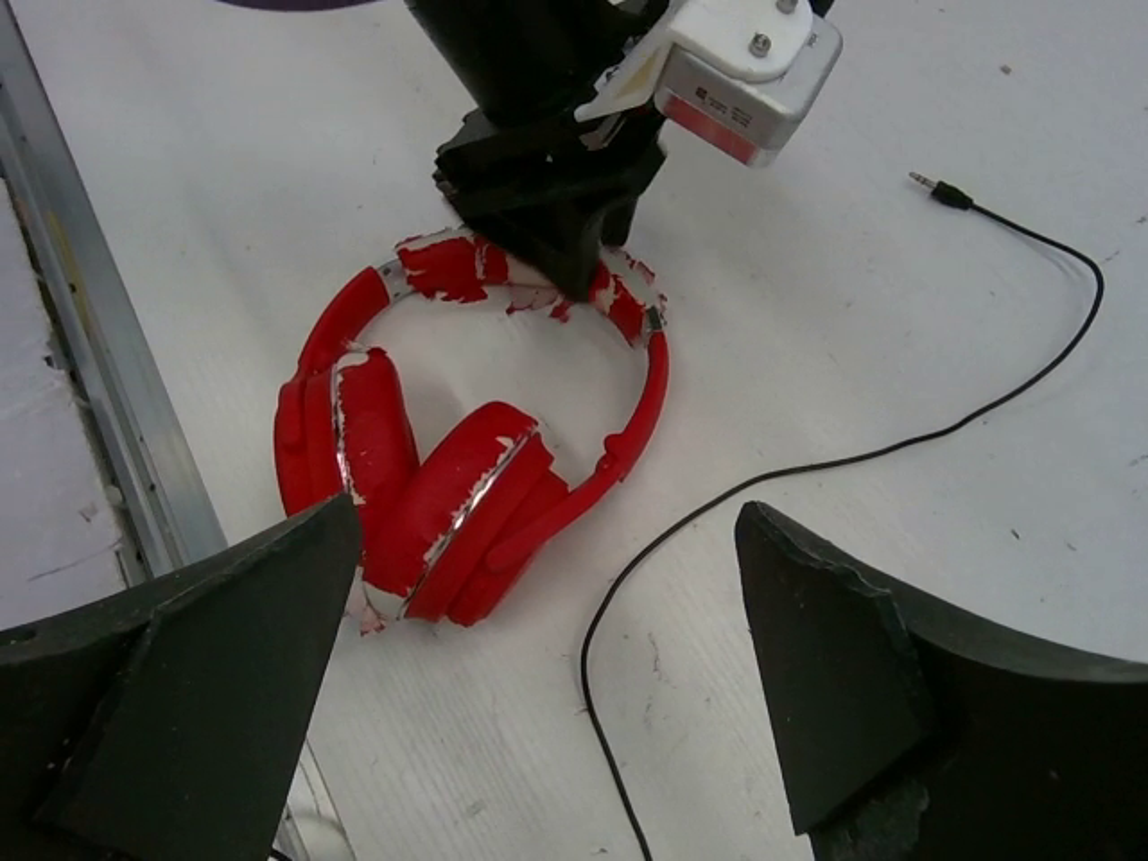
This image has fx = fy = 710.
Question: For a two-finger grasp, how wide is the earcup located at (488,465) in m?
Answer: Roughly 0.035 metres.

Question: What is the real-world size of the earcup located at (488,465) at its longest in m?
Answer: Roughly 0.078 metres.

